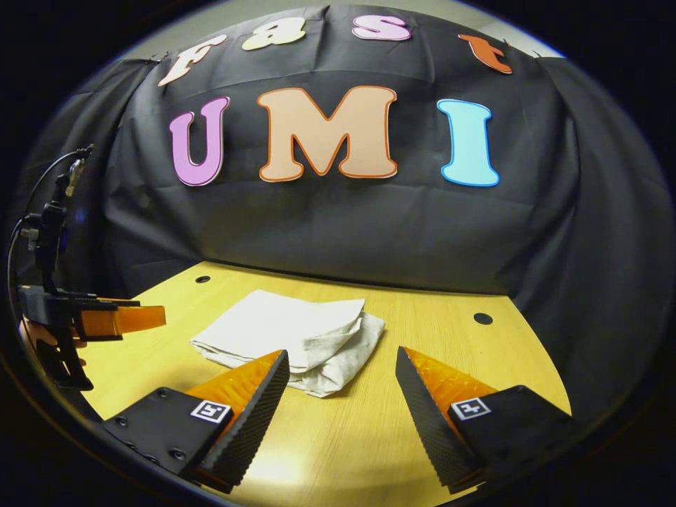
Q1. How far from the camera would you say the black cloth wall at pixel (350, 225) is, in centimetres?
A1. Around 61.3 cm

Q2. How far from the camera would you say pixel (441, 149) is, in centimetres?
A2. Around 48.9 cm

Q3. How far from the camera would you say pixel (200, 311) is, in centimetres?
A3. Around 52.7 cm

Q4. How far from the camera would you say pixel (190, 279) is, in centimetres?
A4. Around 71.5 cm

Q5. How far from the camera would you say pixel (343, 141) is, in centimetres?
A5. Around 52.7 cm

